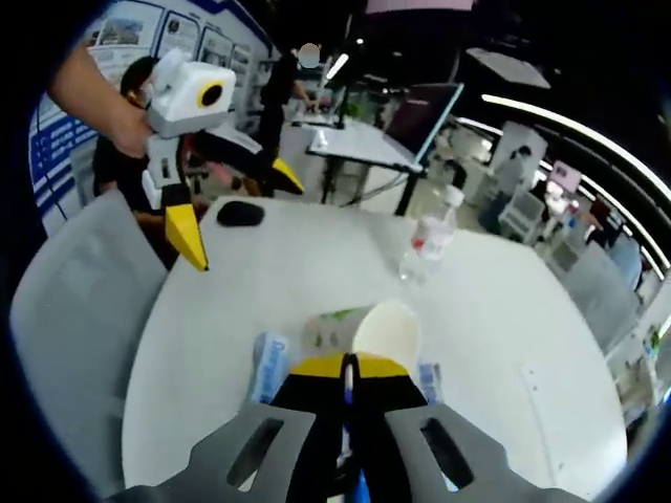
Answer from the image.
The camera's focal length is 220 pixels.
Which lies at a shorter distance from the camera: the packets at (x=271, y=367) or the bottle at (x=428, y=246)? The packets.
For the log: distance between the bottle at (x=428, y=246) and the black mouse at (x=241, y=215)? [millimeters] I'd say 340 millimeters.
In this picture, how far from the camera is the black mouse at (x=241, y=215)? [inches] 15.4 inches from the camera.
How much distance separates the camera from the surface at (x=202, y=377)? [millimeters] The depth is 177 millimeters.
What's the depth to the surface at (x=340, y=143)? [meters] Roughly 0.524 meters from the viewpoint.
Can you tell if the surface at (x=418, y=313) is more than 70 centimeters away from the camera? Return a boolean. false
